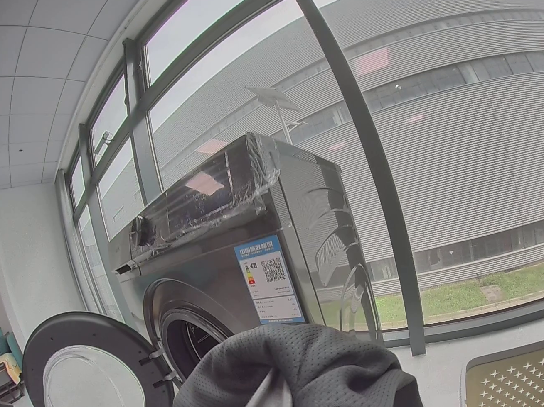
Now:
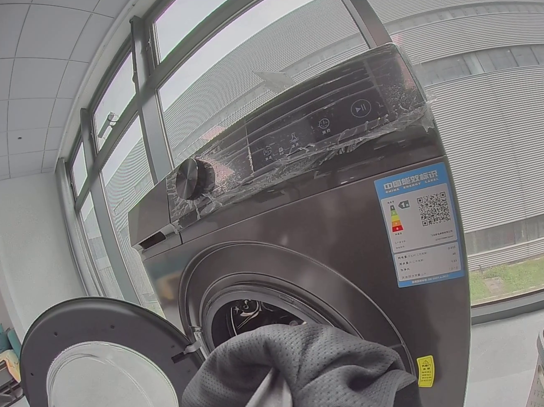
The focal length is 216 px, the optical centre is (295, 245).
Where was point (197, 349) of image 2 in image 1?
[160, 355]
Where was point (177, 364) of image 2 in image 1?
[143, 366]
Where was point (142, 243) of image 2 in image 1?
[117, 270]
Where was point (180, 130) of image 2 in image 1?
[170, 149]
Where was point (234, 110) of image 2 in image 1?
[213, 136]
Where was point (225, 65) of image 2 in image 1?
[205, 92]
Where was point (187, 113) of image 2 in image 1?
[173, 136]
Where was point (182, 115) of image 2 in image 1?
[172, 134]
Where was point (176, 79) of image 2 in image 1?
[164, 102]
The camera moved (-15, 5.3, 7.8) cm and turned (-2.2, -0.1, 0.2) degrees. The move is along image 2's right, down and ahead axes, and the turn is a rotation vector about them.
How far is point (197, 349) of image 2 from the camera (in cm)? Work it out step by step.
Match in image 1: (160, 355)
Lens distortion: too large to triangulate
Depth ≈ 42.8 cm
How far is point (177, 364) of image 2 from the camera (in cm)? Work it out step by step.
Match in image 1: (143, 366)
Lens distortion: too large to triangulate
Depth ≈ 38.2 cm
